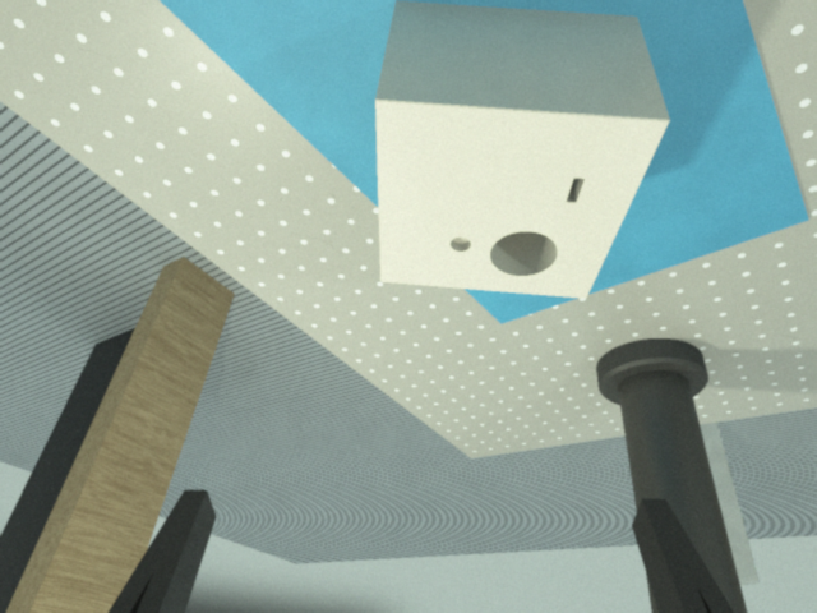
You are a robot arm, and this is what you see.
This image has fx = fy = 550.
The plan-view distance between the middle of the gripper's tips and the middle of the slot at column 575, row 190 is 0.08m.
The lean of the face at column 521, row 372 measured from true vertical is 90 degrees.
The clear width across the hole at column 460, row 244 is 0.01m.
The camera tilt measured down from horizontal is 36 degrees.
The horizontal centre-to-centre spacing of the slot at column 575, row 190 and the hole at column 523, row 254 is 0.05m.
